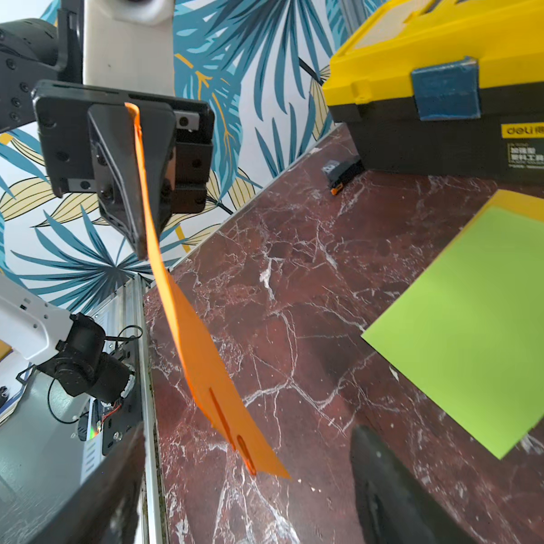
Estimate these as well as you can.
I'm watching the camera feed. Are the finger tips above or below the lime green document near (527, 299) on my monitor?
below
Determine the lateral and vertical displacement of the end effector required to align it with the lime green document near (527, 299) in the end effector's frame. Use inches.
10.3 inches to the right, 2.6 inches down
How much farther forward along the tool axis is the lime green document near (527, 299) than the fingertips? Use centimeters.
18.4 centimeters
